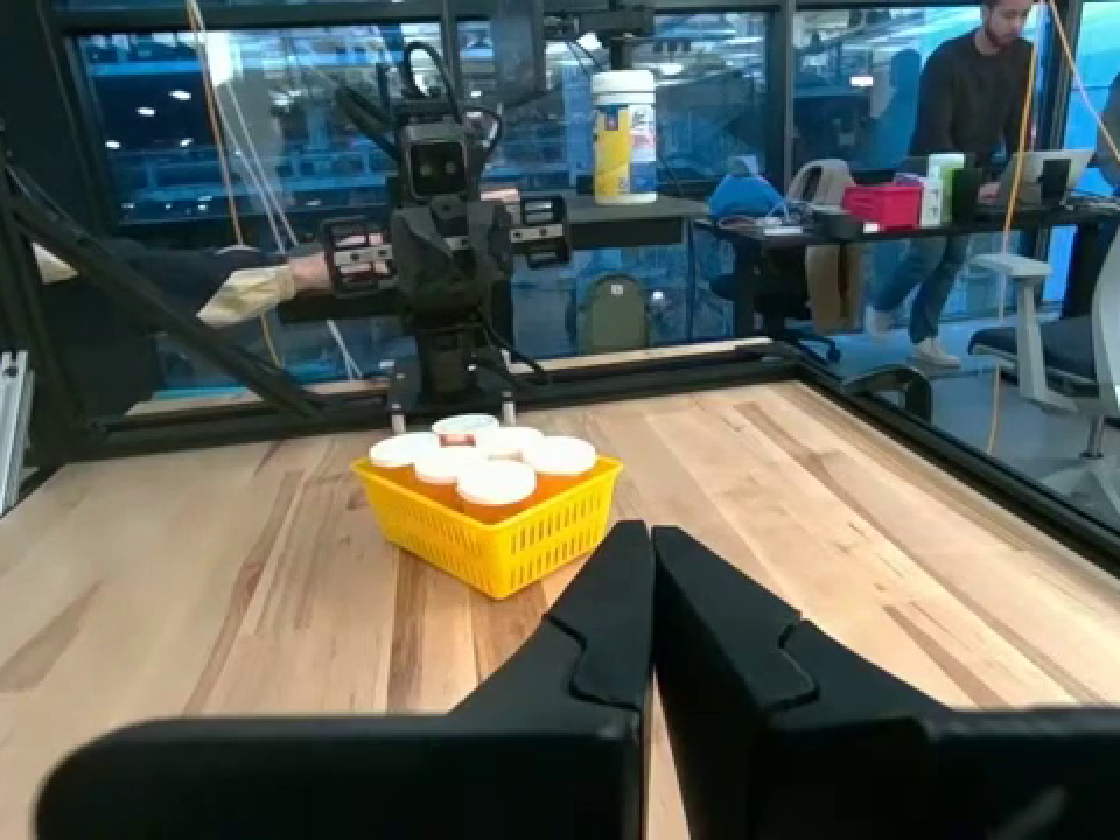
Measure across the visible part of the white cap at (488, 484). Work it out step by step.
Physical size ~ 4.2 cm
Edge pixels: (460, 484), (535, 484)
Size in the image = 535 - 460 = 75 px
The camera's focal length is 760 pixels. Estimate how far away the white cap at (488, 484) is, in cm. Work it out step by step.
Depth = focal length * physical size / size in the image = 760 * 4.2 / 75 = 42.6 cm
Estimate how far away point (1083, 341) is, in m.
1.814
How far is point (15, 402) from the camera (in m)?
0.633
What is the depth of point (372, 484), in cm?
48.1
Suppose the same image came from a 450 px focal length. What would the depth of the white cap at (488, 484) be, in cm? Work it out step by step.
Depth = focal length * physical size / size in the image = 450 * 4.2 / 75 = 25.2 cm
